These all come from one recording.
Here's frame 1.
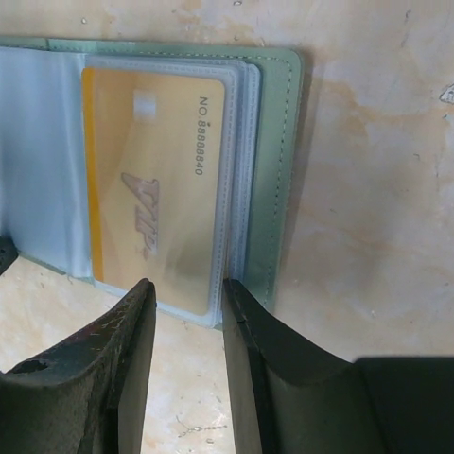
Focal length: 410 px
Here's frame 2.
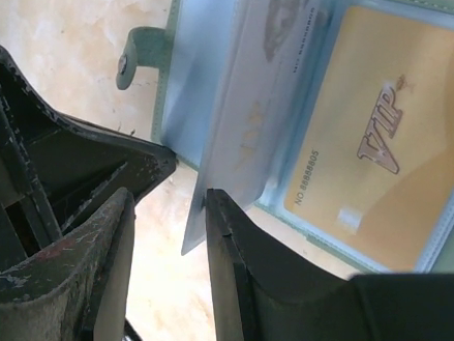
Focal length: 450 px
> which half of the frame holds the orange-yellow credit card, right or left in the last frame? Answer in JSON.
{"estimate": "right"}
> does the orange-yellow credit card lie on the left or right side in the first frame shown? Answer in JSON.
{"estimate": "left"}
